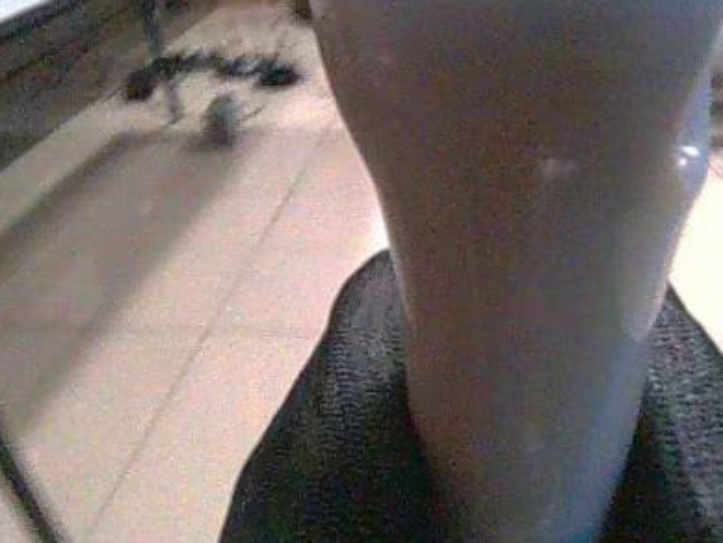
[request] In three-dimensional space, how far apart are the spot at pixel (x=424, y=426) and the spot at pixel (x=670, y=369) (cm)? Just the number.
[reply] 2.3
[request] What's the camera's distance to the spot at pixel (x=625, y=462) (cm)? Just the number.
[reply] 6.6
[request] Estimate the distance between the camera and the spot at pixel (x=670, y=369). Use cm. Just the number.
[reply] 6.7
[request] Distance of the spot at pixel (x=461, y=463) from the lens (cm)? Just the number.
[reply] 6.1
[request] Under 10 centimetres from the camera, the spot at pixel (x=582, y=530)?
[reply] yes
[request] Any idea how far the spot at pixel (x=493, y=497) is from the spot at pixel (x=461, y=463) (cm)? Just the number.
[reply] 0.4
[request] Measure how far the spot at pixel (x=582, y=530) and the spot at pixel (x=625, y=462) are from each other. Use cm. Just the number.
[reply] 0.7
[request] What's the camera's distance to the spot at pixel (x=424, y=426) (cm)? Just the number.
[reply] 6.3
